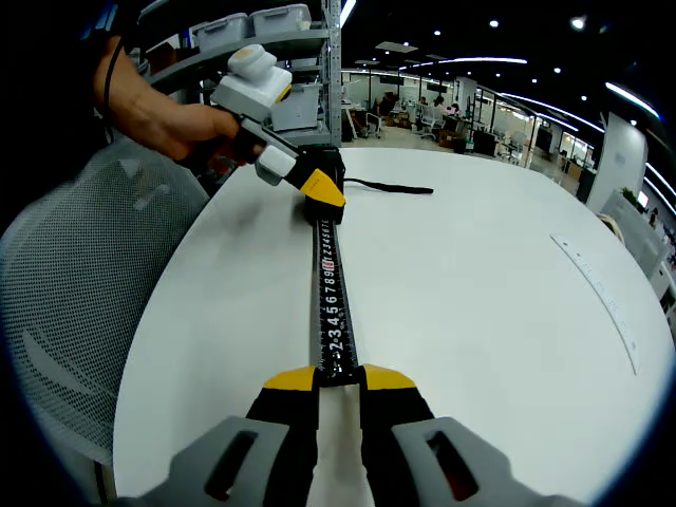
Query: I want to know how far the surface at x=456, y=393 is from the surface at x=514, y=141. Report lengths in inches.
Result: Around 246.6 in
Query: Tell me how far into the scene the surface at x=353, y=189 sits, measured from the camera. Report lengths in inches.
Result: Around 13.2 in
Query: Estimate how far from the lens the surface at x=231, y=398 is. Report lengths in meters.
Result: Around 0.113 m
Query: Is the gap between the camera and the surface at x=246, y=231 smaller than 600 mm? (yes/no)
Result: Yes
